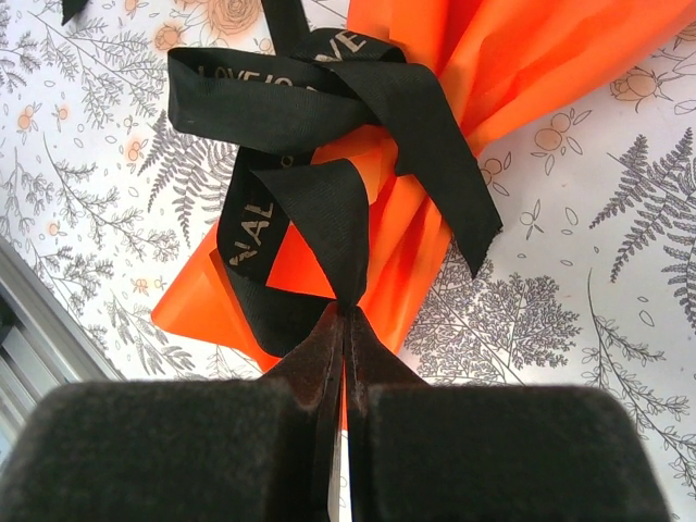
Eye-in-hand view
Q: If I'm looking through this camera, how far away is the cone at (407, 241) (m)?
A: 0.196 m
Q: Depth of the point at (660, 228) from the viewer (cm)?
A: 20.2 cm
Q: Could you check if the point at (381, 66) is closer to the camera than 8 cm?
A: no
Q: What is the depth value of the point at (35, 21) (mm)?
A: 337 mm
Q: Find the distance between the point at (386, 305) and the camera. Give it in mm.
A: 202 mm
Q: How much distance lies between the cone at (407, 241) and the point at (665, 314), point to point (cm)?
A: 12.8 cm
